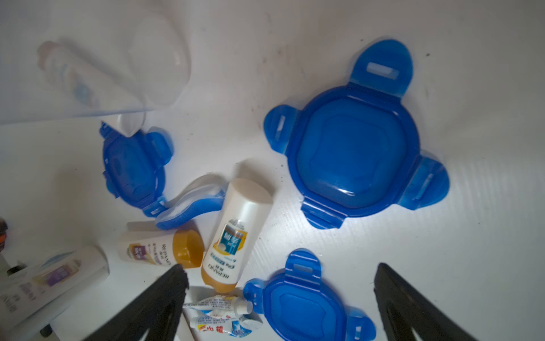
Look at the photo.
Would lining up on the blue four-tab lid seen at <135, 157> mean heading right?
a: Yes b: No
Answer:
b
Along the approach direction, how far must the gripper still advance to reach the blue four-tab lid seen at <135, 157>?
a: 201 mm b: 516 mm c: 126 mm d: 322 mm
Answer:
c
